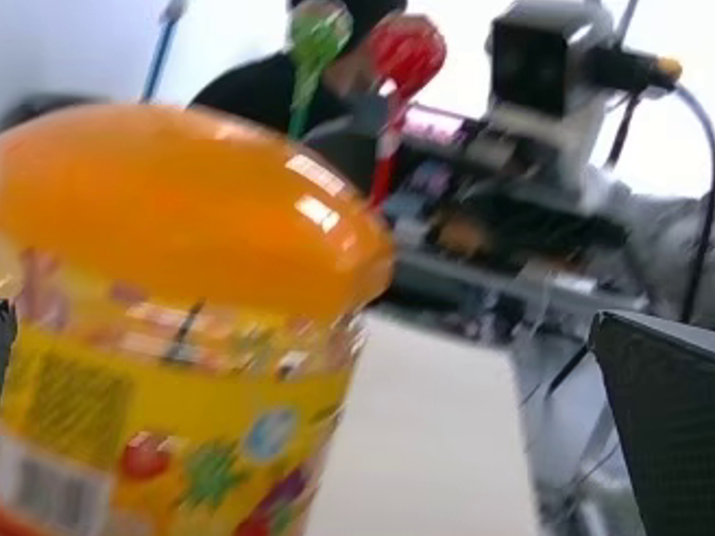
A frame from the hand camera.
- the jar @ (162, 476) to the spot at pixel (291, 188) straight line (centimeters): 9.3
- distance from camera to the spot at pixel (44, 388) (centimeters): 24.1
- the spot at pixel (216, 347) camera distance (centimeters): 24.2
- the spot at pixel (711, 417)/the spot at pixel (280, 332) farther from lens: spot at pixel (280, 332)
